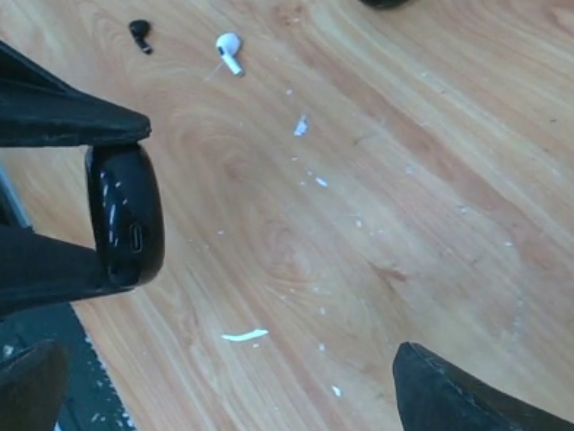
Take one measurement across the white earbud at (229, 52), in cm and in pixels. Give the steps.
Real size ≈ 2.8 cm
Endpoints: (227, 32), (231, 71)
Apparent size = √((231 - 227)² + (71 - 32)²) = 39 px
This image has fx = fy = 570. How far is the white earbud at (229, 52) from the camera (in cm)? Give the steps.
Distance from the camera = focal length × real size / apparent size = 570 × 2.8 / 39 = 40.9 cm
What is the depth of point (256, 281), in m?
0.363
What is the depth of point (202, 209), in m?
0.398
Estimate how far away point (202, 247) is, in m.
0.392
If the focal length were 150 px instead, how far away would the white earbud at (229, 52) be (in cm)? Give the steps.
Distance from the camera = focal length × real size / apparent size = 150 × 2.8 / 39 = 10.8 cm
